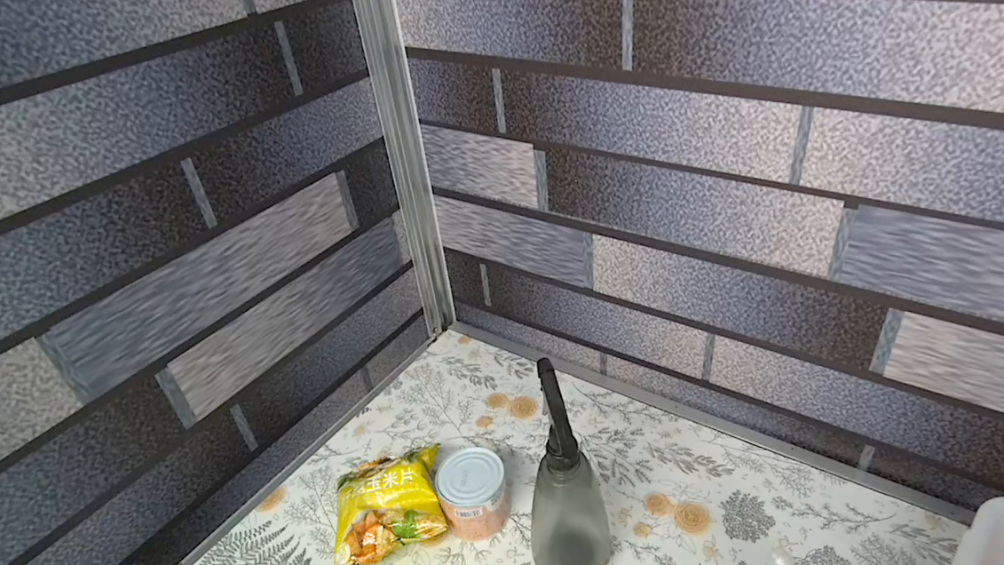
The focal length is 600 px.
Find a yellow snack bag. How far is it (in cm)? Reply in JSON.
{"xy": [388, 501], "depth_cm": 65.0}
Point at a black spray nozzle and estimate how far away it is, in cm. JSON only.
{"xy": [559, 446], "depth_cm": 52.6}
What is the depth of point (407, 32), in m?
0.746
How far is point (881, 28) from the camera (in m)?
0.500
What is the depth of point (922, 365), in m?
0.630
